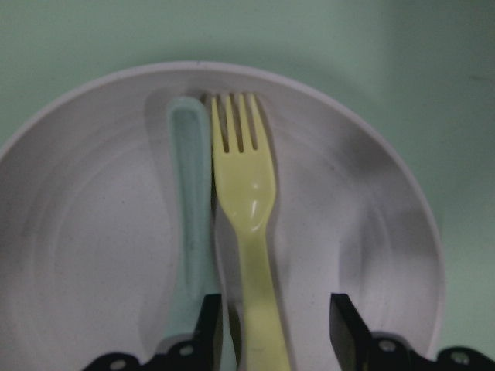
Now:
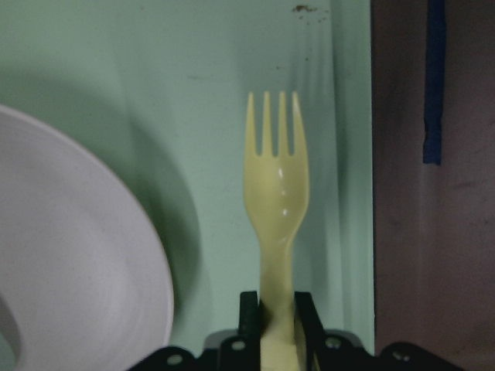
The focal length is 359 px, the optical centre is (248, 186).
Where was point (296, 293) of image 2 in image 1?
on the gripper
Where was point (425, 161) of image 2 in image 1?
out of view
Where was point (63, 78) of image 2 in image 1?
[334, 67]
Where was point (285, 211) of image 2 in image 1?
moved
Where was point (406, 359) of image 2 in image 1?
on the gripper
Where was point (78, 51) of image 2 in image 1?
[358, 38]
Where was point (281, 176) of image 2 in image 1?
moved
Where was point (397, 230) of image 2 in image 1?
out of view
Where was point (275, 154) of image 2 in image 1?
moved
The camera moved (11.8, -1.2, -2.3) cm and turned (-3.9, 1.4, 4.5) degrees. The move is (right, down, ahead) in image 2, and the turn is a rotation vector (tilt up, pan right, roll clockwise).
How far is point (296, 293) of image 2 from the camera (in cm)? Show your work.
Match in image 1: it moves with the camera, so can't triangulate
Depth ~ 15.5 cm
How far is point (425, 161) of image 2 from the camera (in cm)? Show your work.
Match in image 1: out of view, so can't triangulate
Depth ~ 19.8 cm
